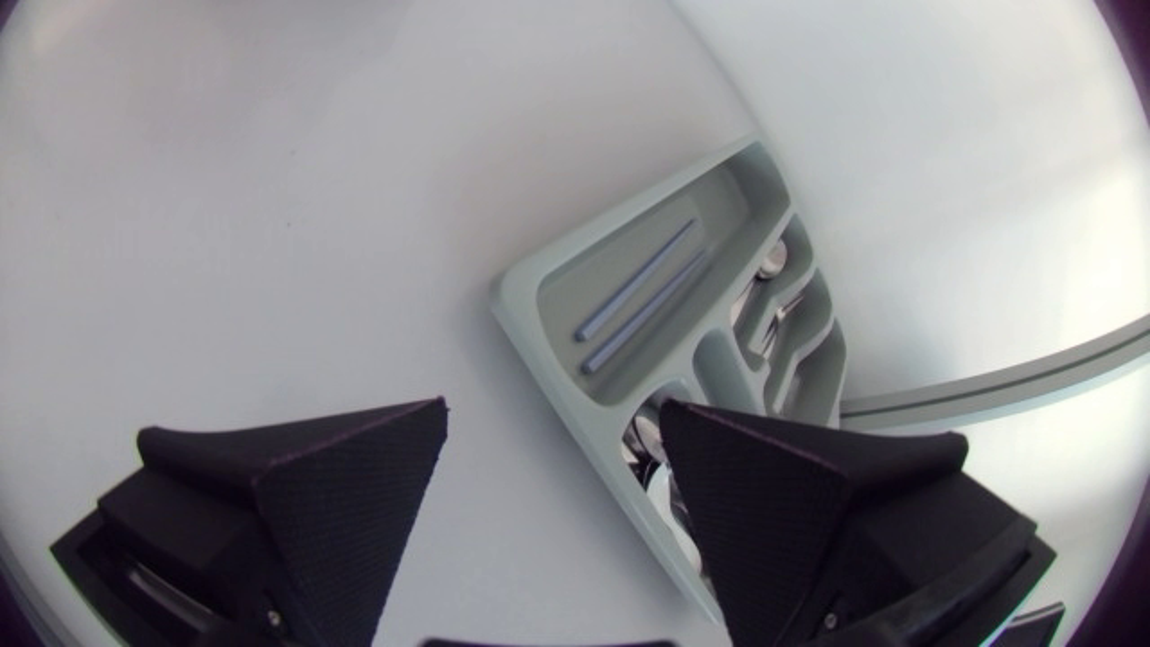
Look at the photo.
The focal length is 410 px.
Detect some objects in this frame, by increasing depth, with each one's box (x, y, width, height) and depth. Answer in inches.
metal spoon: [631, 406, 36, 58]; 8.8 in
gray cutlery tray: [492, 137, 354, 485]; 11.1 in

